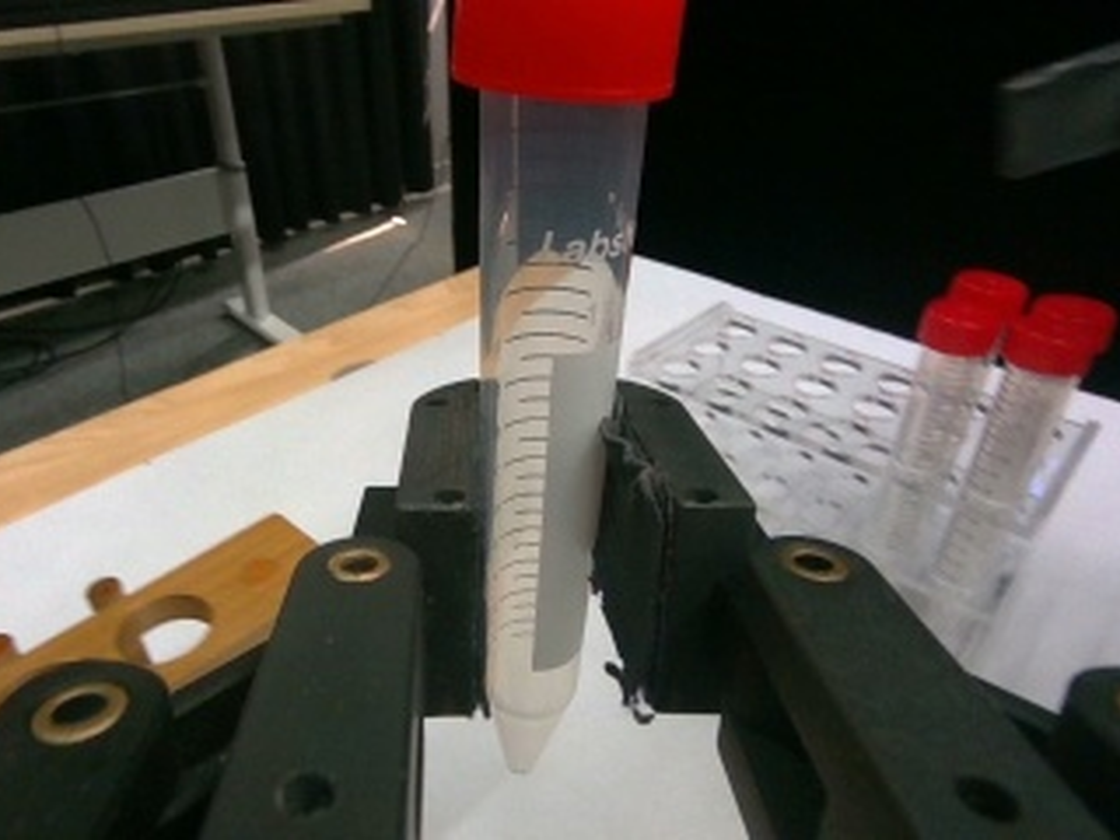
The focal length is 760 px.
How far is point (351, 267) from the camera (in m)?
2.19
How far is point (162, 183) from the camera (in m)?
1.64
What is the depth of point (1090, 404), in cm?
41.7
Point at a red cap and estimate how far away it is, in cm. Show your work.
Pixel: (586, 50)
Opposite edges: (453, 52), (677, 52)
Size in pixels = 677 - 453 = 224 px
Actual size: about 1.9 cm
Distance from the camera = focal length * actual size / size in pixels = 760 * 1.9 / 224 = 6.4 cm
